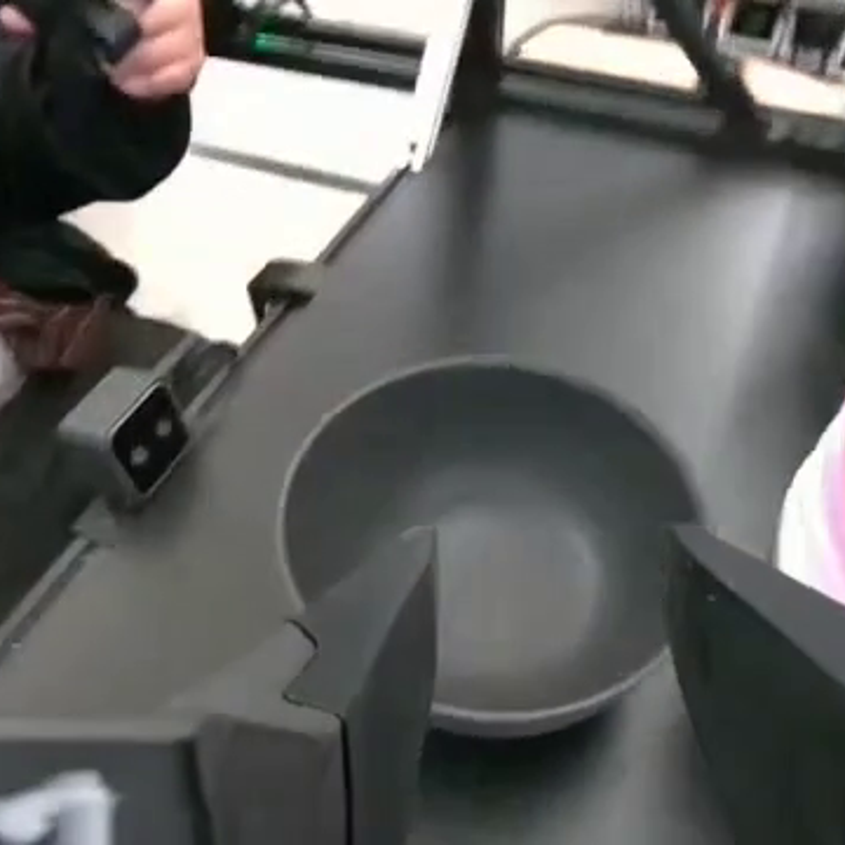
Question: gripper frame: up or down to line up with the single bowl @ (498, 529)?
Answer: Down.

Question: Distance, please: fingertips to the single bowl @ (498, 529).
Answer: 9 inches.

